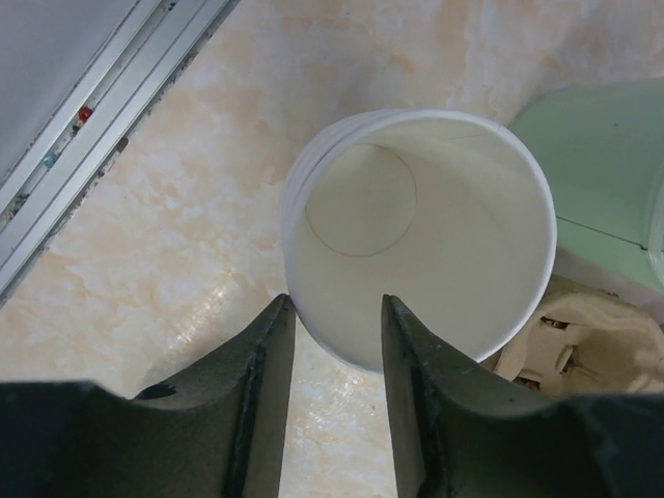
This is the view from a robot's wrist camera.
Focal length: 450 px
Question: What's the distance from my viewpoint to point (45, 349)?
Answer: Roughly 12.0 in.

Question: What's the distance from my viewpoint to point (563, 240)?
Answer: Roughly 9.5 in.

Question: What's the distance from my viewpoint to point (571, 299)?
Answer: Roughly 9.7 in.

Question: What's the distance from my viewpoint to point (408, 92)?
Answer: Roughly 11.2 in.

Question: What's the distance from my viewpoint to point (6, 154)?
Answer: Roughly 11.5 in.

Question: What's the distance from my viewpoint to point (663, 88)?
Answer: Roughly 7.7 in.

